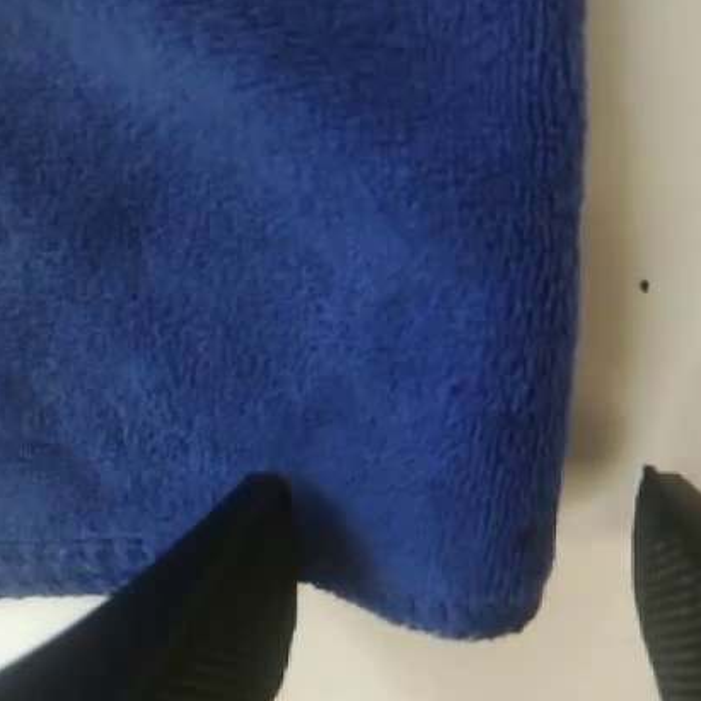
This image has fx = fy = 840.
(1) Tell me the sideways distance I'd have to cover to line up with the blue towel at (x=244, y=190).
A) right 3.0 cm
B) left 3.0 cm
Solution: B
(2) Forward gap along the approach axis between gripper tips and the blue towel at (x=244, y=190)?
Solution: 1.2 cm
